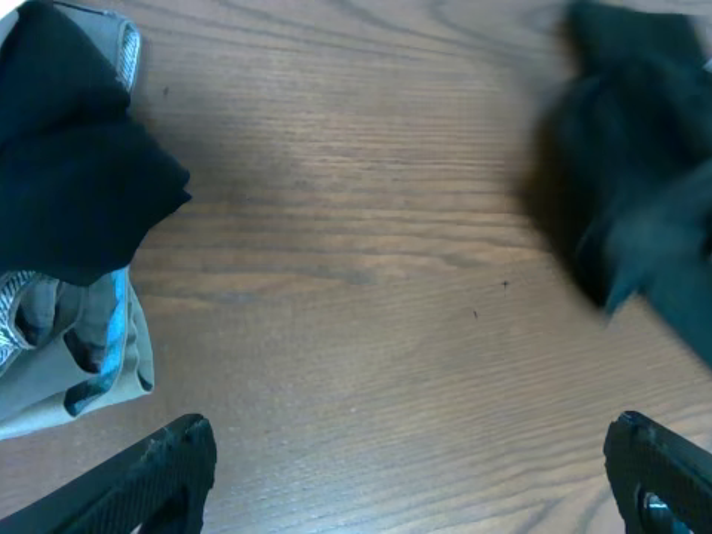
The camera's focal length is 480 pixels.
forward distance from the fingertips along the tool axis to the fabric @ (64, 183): 13 cm.
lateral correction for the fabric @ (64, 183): Left.
